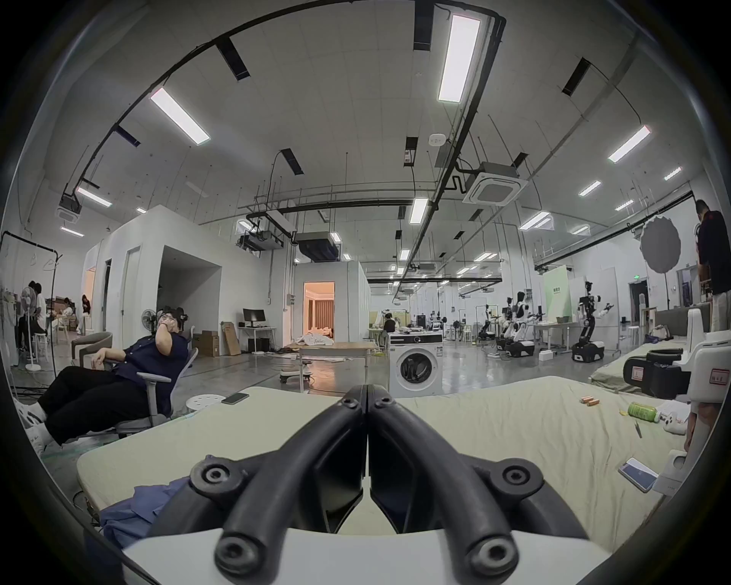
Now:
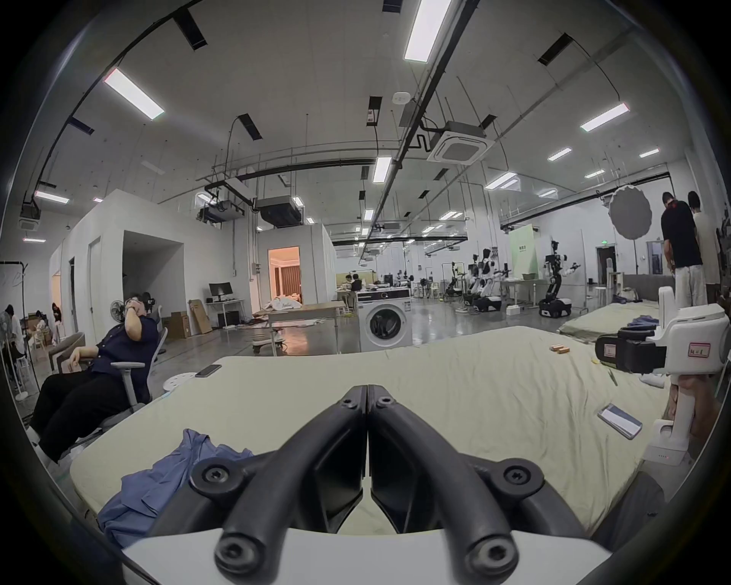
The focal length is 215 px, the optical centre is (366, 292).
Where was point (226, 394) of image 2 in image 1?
[249, 425]
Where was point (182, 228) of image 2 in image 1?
[222, 251]
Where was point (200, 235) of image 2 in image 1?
[238, 260]
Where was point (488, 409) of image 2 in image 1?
hidden
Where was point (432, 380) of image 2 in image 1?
[459, 432]
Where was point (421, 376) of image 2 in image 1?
[448, 427]
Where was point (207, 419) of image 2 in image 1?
[227, 446]
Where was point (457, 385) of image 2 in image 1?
[483, 438]
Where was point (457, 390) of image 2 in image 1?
[483, 443]
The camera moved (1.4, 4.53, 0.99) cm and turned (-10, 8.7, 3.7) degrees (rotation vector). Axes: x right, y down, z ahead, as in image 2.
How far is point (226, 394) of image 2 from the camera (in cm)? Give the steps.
Same point in image 1: (249, 425)
Lens distortion: too large to triangulate
Depth by eye ≈ 74.3 cm
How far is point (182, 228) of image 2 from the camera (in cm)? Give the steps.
Same point in image 1: (222, 251)
Lens distortion: too large to triangulate
Depth by eye ≈ 401.3 cm
